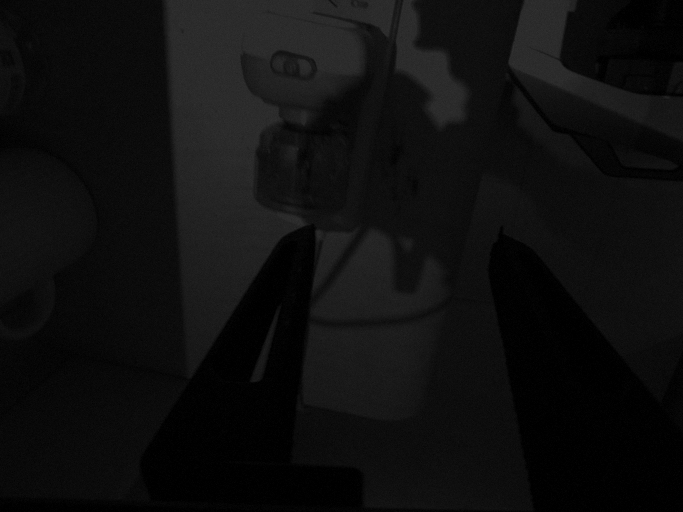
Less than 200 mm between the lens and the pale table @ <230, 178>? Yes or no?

no

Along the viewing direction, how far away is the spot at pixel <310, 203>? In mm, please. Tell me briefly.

205 mm or so.

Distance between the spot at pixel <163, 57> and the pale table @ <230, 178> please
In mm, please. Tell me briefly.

Just about 84 mm.

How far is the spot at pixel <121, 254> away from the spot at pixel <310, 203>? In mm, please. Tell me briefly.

226 mm

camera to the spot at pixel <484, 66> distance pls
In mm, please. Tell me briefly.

Roughly 261 mm from the viewpoint.

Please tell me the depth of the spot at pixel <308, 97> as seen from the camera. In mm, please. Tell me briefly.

Its depth is about 177 mm.

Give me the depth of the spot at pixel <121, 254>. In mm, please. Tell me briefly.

The camera is 366 mm from the spot at pixel <121, 254>.

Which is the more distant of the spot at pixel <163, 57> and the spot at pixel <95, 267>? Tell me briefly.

The spot at pixel <95, 267> is farther.

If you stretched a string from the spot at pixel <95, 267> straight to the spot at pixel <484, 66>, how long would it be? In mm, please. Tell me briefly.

Estimated: 323 mm.

